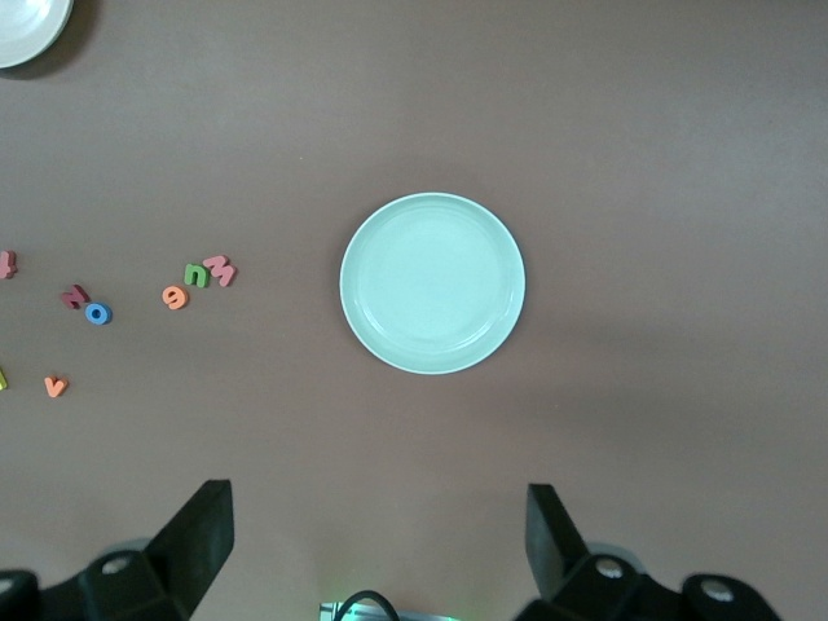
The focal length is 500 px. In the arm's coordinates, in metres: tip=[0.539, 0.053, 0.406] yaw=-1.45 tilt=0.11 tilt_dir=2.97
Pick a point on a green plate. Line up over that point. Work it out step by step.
Green plate: at (432, 283)
Spot straight below the gripper: (415, 285)
Offset right in the image ≈ 0.019 m
Offset up in the image ≈ 0.002 m
Image right, in the arm's axes = (cos(yaw), sin(yaw)) = (cos(-1.45), sin(-1.45)) = (0.121, -0.993)
Image up, in the arm's axes = (-sin(yaw), cos(yaw)) = (0.993, 0.121)
Move = offset right × image right + offset up × image up = 0.019 × (0.121, -0.993) + 0.002 × (0.993, 0.121) = (0.004, -0.019) m
Goal = tip + move = (0.539, 0.053) + (0.004, -0.019) = (0.543, 0.034) m
Distance to move = √(0.004² + (-0.019)²) = 0.019 m
Lined up before the move (within 0.02 m)? 0.019 < 0.02, so yes
